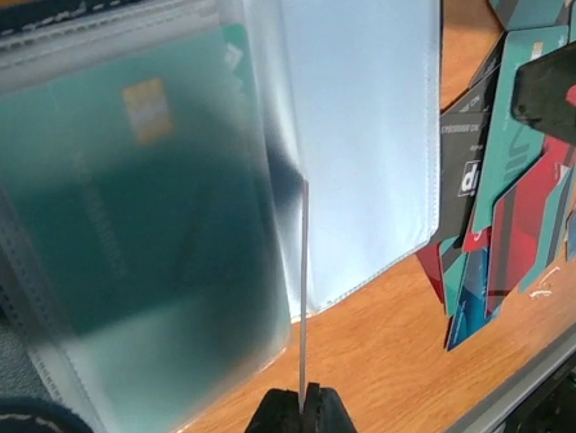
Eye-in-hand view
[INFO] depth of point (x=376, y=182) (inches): 5.9
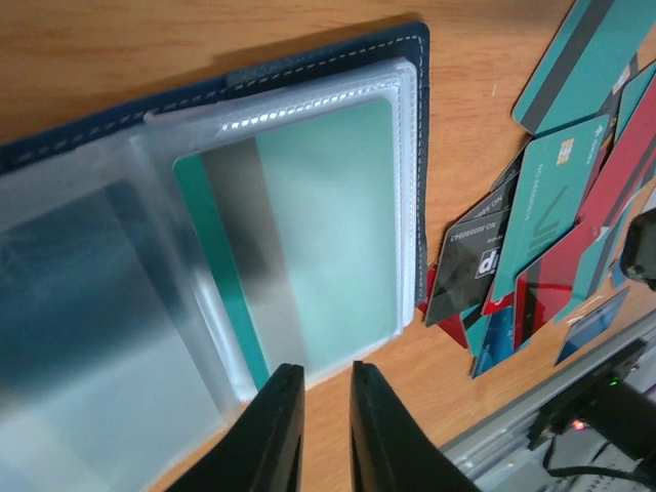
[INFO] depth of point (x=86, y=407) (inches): 3.8
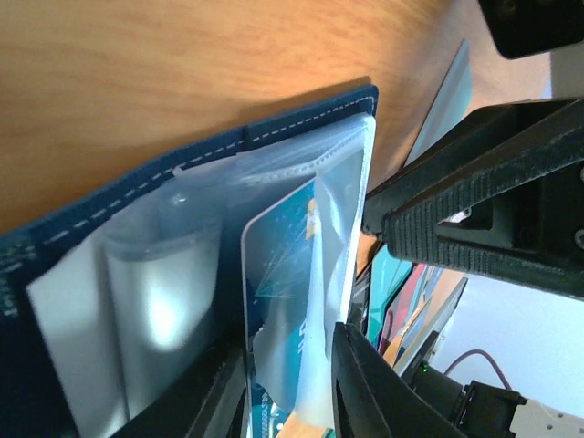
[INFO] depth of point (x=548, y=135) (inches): 4.2
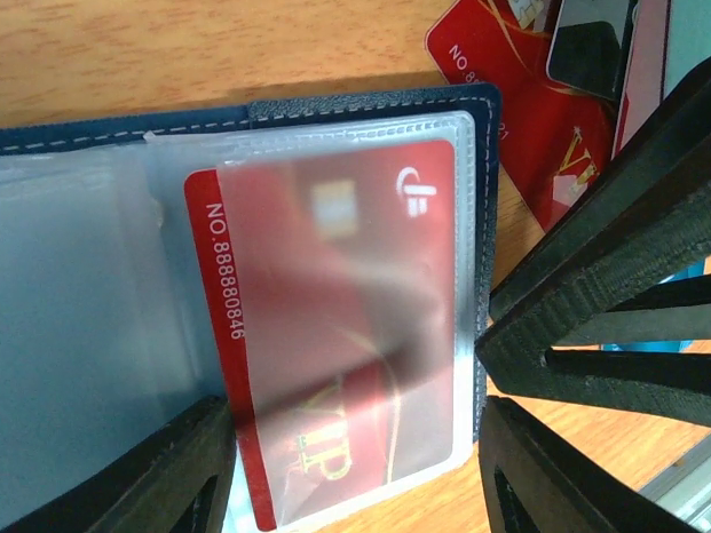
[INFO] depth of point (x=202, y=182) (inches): 3.1
